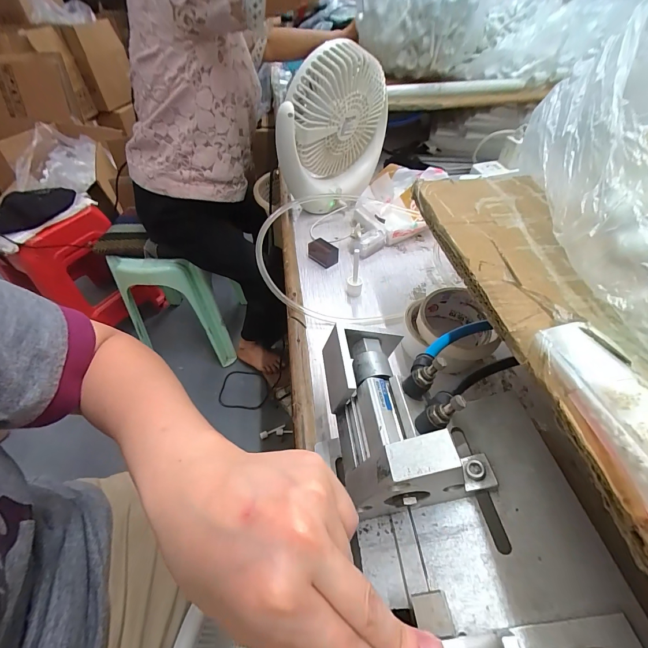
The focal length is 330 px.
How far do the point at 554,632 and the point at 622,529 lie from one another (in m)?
0.087

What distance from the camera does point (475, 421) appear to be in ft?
0.789

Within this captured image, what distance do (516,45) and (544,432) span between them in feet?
2.213

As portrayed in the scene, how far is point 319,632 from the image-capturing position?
12.3cm

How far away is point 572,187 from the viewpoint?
0.726ft

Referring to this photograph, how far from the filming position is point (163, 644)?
1.051 feet

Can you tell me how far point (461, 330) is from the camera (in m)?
0.256

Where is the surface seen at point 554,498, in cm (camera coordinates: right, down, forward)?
(14.0, 10.6, 20.0)

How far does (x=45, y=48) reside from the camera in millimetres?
1915

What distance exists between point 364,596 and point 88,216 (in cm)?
130.8

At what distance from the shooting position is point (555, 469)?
0.686 ft

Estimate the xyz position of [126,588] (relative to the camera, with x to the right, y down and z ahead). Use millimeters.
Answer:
(-188, 251, 313)

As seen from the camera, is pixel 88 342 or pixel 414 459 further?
pixel 88 342

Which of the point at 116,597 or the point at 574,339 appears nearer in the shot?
the point at 574,339

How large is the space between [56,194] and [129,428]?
1.266 m

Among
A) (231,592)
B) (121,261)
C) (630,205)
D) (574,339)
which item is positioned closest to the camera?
(231,592)

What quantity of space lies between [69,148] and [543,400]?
215.0 cm

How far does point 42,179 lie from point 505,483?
7.467 ft

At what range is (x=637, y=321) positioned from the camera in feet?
0.564

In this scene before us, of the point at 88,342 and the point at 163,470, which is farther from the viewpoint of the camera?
the point at 88,342

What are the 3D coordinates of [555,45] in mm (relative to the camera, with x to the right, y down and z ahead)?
(414, -497, 588)

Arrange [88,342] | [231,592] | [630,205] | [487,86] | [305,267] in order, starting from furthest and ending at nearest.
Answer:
[487,86] → [305,267] → [88,342] → [630,205] → [231,592]

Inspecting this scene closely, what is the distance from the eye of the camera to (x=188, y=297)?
994 mm
